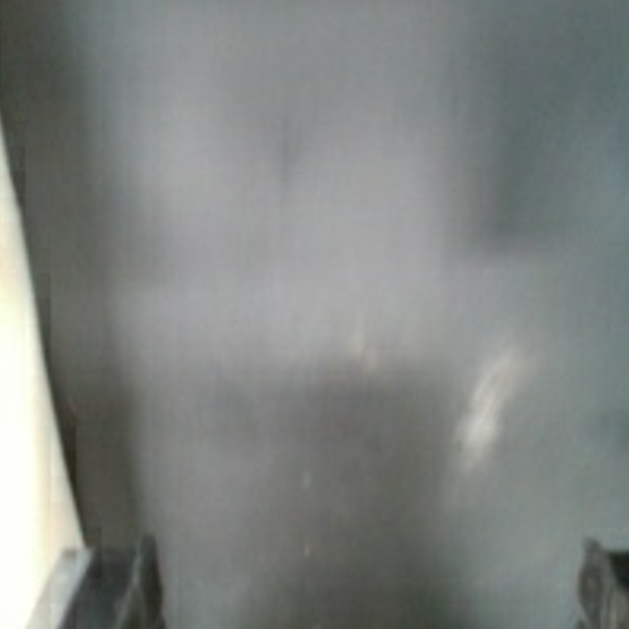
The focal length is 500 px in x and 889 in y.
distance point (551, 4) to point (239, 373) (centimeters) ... 7
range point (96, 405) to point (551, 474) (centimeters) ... 10
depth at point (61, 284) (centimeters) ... 10
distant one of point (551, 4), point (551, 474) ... point (551, 474)
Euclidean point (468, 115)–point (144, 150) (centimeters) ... 6
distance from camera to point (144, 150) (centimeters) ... 9
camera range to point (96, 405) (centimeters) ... 11
